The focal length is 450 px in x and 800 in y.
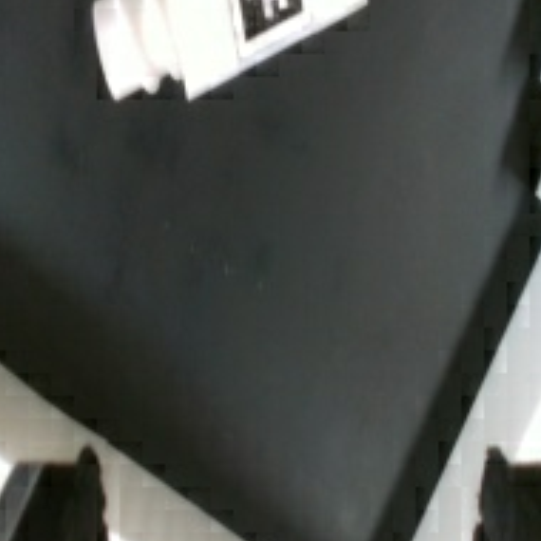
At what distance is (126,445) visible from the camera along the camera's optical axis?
0.666 ft

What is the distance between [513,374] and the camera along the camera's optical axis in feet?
0.675

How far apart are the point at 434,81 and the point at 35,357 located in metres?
0.179

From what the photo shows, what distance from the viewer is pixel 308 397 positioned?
21.0 cm

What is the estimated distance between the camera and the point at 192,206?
0.185 metres

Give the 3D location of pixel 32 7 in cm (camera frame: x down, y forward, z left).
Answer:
(-5.4, 16.2, 8.7)

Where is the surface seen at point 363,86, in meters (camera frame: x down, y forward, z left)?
(-0.042, 0.184, -0.038)

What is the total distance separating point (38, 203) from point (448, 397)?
188 mm

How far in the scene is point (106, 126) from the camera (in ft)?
0.571

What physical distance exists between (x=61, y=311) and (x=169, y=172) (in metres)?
0.057

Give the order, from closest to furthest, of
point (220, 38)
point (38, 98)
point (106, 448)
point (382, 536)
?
1. point (220, 38)
2. point (38, 98)
3. point (106, 448)
4. point (382, 536)

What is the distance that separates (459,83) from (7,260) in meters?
0.190

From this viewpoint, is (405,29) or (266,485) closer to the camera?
(405,29)

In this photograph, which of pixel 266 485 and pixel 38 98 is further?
pixel 266 485

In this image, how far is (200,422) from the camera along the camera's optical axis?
0.674 ft

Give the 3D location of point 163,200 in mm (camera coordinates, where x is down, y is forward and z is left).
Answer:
(-16, 183, 44)

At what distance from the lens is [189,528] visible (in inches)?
8.01

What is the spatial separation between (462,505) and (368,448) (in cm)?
4.4

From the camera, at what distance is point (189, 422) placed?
205mm

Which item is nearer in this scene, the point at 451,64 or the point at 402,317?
the point at 451,64

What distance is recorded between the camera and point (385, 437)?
0.219m

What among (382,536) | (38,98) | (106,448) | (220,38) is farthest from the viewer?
(382,536)

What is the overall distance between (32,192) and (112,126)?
0.035m
